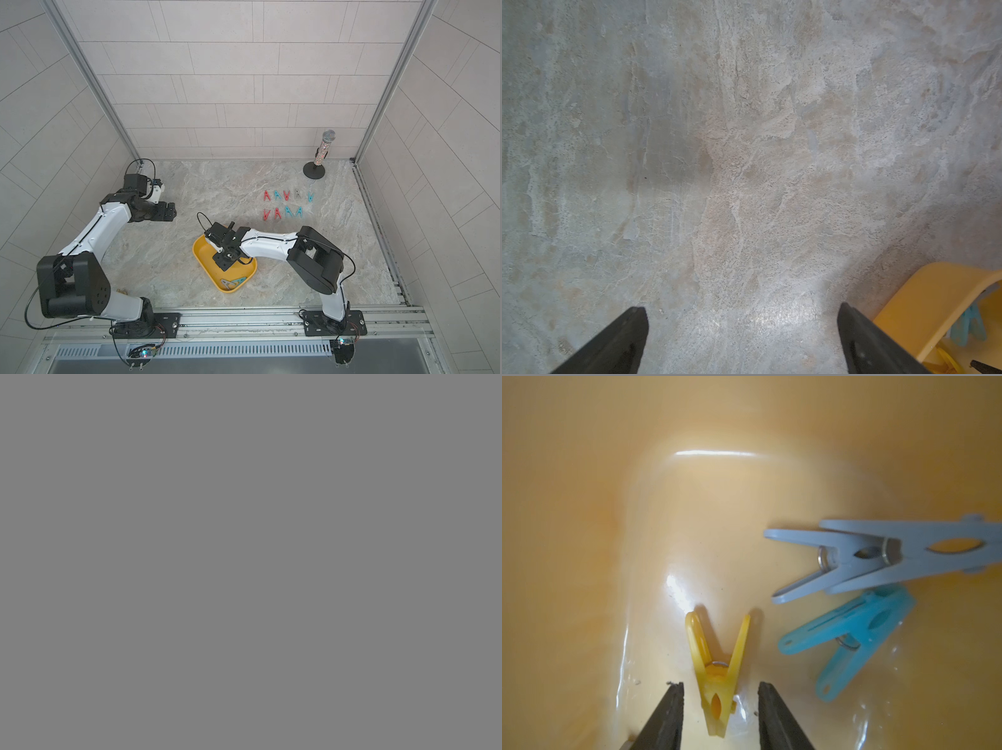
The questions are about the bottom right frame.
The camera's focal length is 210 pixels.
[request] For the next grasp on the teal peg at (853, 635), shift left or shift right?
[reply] Right.
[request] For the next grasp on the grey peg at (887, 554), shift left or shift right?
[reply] Right.
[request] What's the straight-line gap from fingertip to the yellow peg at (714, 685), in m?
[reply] Approx. 0.007 m.
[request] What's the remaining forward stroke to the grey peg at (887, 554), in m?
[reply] Approx. 0.015 m.
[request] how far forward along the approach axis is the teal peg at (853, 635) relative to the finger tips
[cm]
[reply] Approx. 0.7 cm.
